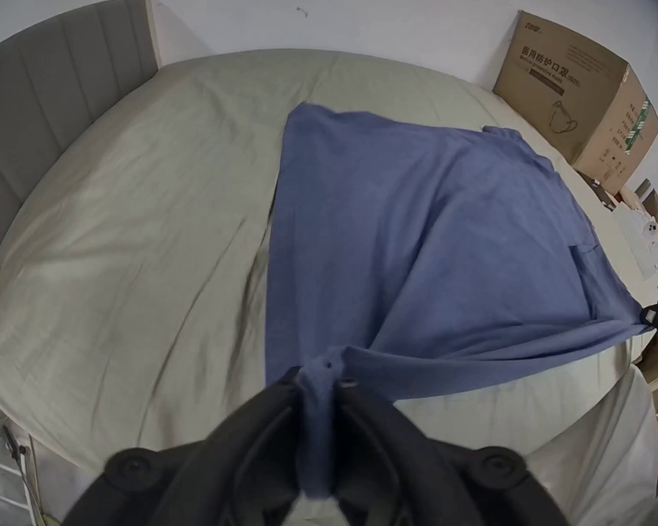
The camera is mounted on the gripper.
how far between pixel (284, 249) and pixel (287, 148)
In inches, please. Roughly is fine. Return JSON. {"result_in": 6}
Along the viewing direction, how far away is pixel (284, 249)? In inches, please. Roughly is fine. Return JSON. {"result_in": 8}
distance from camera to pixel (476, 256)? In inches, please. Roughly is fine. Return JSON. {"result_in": 9}
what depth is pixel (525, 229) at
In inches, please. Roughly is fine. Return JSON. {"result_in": 11}
